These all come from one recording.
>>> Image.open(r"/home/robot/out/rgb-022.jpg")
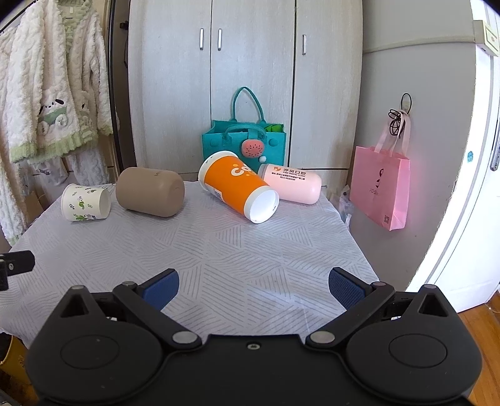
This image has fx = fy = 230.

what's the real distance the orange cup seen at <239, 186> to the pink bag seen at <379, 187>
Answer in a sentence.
The straight-line distance between the orange cup seen at <239, 186> and the pink bag seen at <379, 187> is 26.3 inches.
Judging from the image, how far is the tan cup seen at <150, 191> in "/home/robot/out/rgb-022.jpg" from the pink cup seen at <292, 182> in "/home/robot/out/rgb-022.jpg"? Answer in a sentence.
distance from the tan cup seen at <150, 191> in "/home/robot/out/rgb-022.jpg" to the pink cup seen at <292, 182> in "/home/robot/out/rgb-022.jpg" is roughly 9.4 inches
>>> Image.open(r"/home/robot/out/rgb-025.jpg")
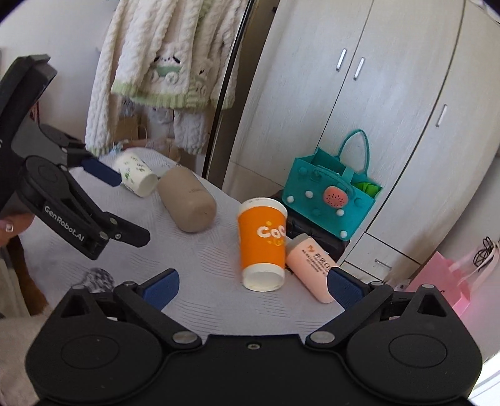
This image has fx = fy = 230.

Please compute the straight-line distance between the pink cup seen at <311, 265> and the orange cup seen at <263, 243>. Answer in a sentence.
The real-world distance between the pink cup seen at <311, 265> and the orange cup seen at <263, 243> is approximately 3.4 inches.
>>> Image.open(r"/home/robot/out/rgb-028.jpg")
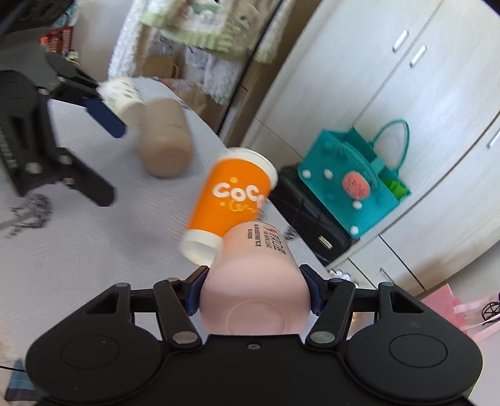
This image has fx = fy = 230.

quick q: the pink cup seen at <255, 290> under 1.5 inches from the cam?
Nope
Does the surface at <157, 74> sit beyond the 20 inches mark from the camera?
Yep
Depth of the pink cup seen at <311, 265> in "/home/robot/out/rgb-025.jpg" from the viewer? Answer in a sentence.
The camera is separated from the pink cup seen at <311, 265> in "/home/robot/out/rgb-025.jpg" by 13.8 inches.
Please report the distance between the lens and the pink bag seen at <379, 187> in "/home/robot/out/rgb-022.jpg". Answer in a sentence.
In camera coordinates, the pink bag seen at <379, 187> in "/home/robot/out/rgb-022.jpg" has a depth of 31.1 inches.
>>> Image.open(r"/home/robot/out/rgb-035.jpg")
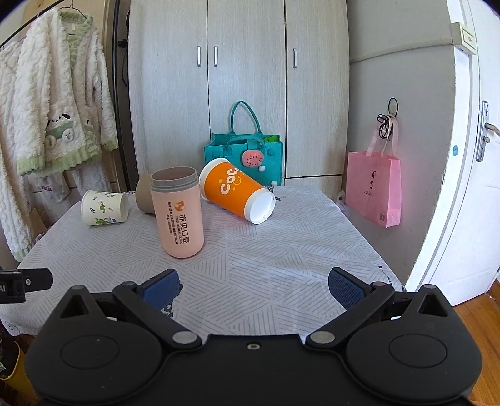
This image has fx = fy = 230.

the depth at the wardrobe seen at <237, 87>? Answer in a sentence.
Seen from the camera, the wardrobe seen at <237, 87> lies at a depth of 35.6 inches.
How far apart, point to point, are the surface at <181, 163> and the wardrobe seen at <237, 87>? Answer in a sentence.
A string stretched from the surface at <181, 163> to the wardrobe seen at <237, 87> would measure 16.7 inches.
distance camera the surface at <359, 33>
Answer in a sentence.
From the lens, the surface at <359, 33> is about 31.8 inches away.
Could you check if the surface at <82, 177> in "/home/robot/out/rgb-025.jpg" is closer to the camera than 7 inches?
Nope
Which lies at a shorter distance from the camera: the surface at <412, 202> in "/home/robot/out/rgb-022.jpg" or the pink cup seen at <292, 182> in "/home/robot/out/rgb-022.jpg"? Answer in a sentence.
Comparing the surface at <412, 202> in "/home/robot/out/rgb-022.jpg" with the pink cup seen at <292, 182> in "/home/robot/out/rgb-022.jpg", the nearer to the camera is the pink cup seen at <292, 182> in "/home/robot/out/rgb-022.jpg".
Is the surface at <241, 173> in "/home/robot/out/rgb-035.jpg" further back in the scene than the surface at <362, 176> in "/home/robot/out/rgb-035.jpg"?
Nope
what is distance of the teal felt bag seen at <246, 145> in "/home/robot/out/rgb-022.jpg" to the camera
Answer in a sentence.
The camera is separated from the teal felt bag seen at <246, 145> in "/home/robot/out/rgb-022.jpg" by 30.1 inches.
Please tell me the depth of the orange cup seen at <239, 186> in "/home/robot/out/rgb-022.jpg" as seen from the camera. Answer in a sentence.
Relative to the camera, the orange cup seen at <239, 186> in "/home/robot/out/rgb-022.jpg" sits at a depth of 14.1 inches.
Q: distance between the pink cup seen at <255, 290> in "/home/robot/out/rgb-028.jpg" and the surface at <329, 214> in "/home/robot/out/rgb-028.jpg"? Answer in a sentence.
The actual distance between the pink cup seen at <255, 290> in "/home/robot/out/rgb-028.jpg" and the surface at <329, 214> in "/home/robot/out/rgb-028.jpg" is close to 26.0 inches.
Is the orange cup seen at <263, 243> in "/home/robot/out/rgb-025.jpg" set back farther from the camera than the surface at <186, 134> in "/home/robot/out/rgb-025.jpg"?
Nope
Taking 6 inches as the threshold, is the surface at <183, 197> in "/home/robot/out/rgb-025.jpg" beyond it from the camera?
Yep
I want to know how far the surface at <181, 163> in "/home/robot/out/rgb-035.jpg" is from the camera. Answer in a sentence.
Measured from the camera, the surface at <181, 163> in "/home/robot/out/rgb-035.jpg" is 39.7 inches away.
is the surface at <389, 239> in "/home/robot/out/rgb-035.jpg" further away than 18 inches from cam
Yep
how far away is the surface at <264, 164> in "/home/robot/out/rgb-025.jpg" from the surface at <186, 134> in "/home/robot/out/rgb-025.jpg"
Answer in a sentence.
The vector from the surface at <186, 134> in "/home/robot/out/rgb-025.jpg" to the surface at <264, 164> in "/home/robot/out/rgb-025.jpg" has a length of 16.8 inches.
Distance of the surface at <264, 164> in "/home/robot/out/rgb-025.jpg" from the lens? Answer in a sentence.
The surface at <264, 164> in "/home/robot/out/rgb-025.jpg" sits 39.9 inches from the camera.
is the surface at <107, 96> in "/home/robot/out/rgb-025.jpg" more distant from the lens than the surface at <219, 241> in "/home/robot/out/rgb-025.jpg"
Yep
